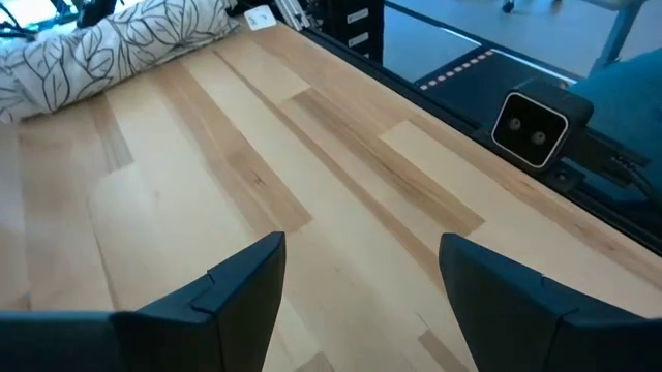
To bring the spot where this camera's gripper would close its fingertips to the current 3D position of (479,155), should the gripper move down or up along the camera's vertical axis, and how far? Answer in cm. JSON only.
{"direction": "up", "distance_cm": 4.6}

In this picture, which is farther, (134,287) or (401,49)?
(401,49)

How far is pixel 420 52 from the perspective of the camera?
194.8 centimetres

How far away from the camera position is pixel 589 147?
0.21 metres

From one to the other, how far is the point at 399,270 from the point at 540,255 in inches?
3.36

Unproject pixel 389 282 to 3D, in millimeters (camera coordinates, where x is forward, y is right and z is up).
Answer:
(199, 33, -55)

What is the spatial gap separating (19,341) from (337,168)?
0.766ft

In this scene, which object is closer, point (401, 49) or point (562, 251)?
point (562, 251)

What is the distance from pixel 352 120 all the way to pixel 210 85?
17.2 centimetres

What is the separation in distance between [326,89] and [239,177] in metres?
0.13

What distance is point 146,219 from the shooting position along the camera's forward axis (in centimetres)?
24.9

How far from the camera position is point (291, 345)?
0.18 m

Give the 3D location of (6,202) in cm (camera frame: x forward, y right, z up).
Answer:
(27.3, -27.0, -1.0)

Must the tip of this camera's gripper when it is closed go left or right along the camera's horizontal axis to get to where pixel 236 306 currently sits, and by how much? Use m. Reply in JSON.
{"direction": "left", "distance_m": 0.029}

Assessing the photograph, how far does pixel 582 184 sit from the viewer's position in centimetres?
22.8

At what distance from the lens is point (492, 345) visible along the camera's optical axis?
77 millimetres

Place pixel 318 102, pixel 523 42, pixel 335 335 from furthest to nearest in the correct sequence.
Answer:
pixel 523 42
pixel 318 102
pixel 335 335

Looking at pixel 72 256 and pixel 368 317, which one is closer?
pixel 368 317

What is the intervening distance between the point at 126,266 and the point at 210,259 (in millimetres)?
58

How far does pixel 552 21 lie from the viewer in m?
2.05

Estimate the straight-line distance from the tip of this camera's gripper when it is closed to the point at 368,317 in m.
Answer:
0.10

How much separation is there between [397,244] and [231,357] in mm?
163

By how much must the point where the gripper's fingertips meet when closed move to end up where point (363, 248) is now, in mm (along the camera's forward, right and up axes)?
(106, 9, -19)

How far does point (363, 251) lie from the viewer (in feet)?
0.70

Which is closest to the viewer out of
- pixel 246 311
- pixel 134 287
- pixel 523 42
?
pixel 246 311

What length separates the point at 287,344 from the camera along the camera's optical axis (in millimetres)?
182

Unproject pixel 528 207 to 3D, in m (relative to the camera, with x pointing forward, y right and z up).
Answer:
(0.224, 0.130, -0.012)
